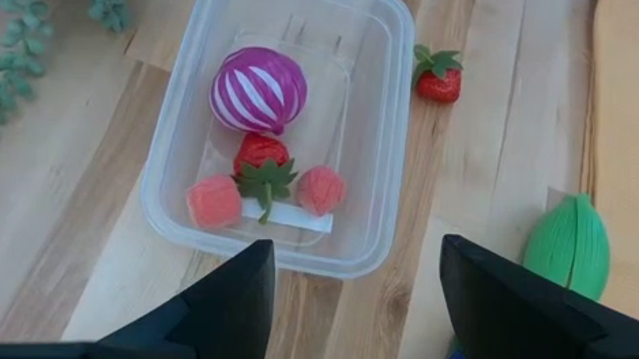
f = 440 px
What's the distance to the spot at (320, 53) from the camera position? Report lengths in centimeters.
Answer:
Looks like 30.2cm.
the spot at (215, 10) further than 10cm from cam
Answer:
Yes.
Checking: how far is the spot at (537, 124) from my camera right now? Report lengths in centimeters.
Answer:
The depth is 33.8cm.
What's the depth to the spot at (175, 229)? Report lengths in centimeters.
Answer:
That's 19.1cm.
